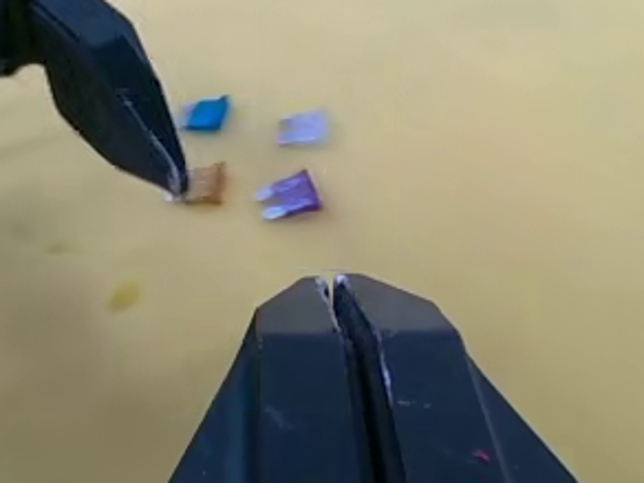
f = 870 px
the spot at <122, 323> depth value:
9.7in.
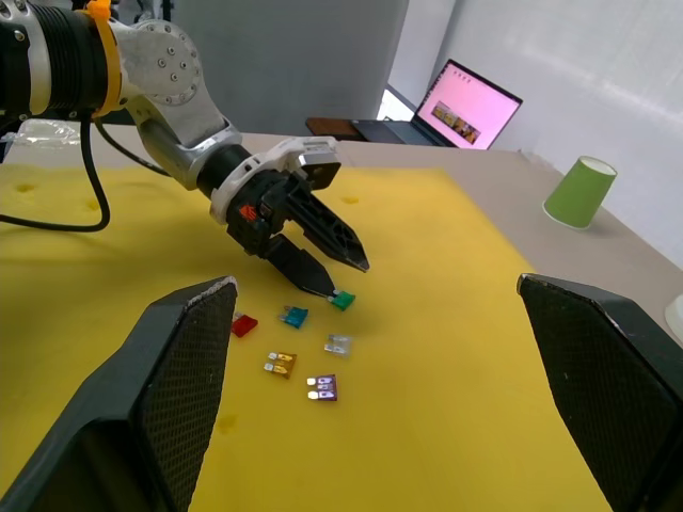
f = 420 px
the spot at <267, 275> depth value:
13.4in.
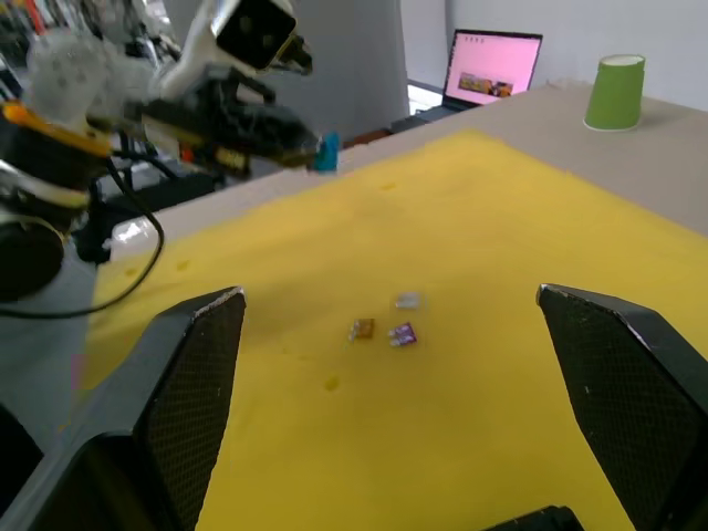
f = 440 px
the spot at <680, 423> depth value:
2.4in.
